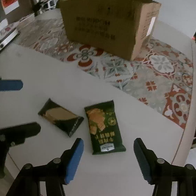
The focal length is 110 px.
what depth is the green pack at (104,127) at
(in cm) Round it.
Roughly 17 centimeters.
the green pack at (104,127), width
(in cm) Round it.
Just about 5 centimeters.
